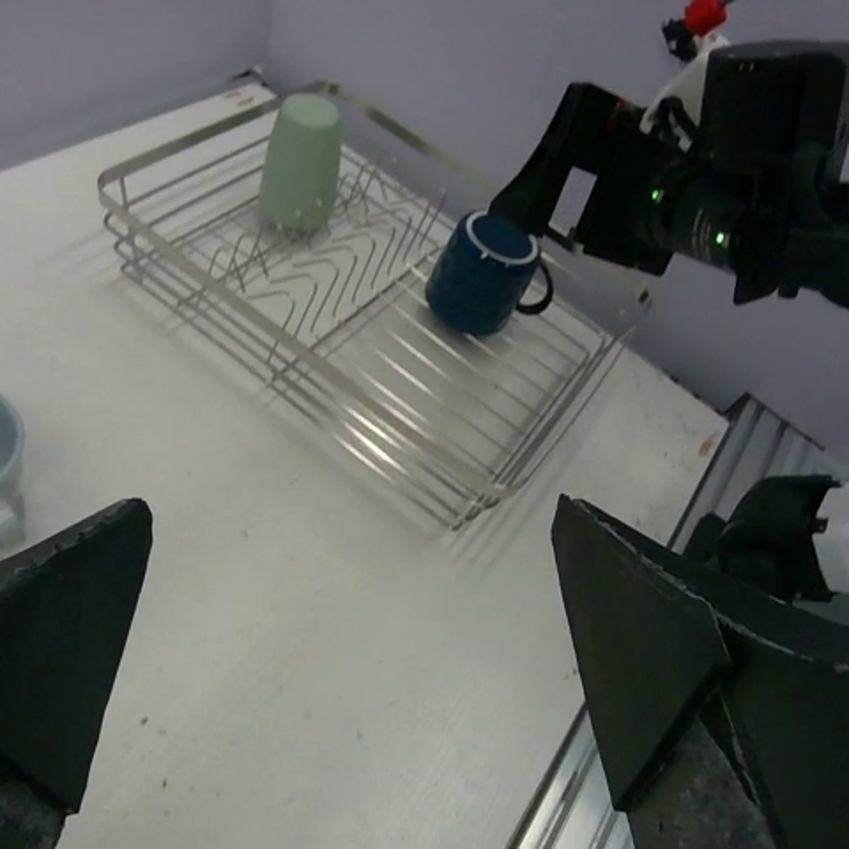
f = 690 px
**Question:** What gripper opening do I need for the pale green cup seen at (298, 160)? Use a full sentence.
**Answer:** Width-wise, the pale green cup seen at (298, 160) comes in at 69 mm.

**Question:** Actual length of the pale green cup seen at (298, 160), please. Use a full sentence.
**Answer:** At its longest, the pale green cup seen at (298, 160) measures roughly 130 mm.

**Question:** Let me know the depth of the dark blue cup seen at (481, 273). Use a full sentence.
**Answer:** In this image, the depth of the dark blue cup seen at (481, 273) is roughly 615 mm.

**Question:** How far is the rack seen at (390, 379) from the dark blue cup seen at (481, 273)? Use a full sentence.
**Answer:** The rack and the dark blue cup seen at (481, 273) sit about 126 mm from each other.

**Question:** How far into the scene is the rack, counting from the camera? Tell me briefly.
**Answer:** The rack is at a depth of 638 mm.

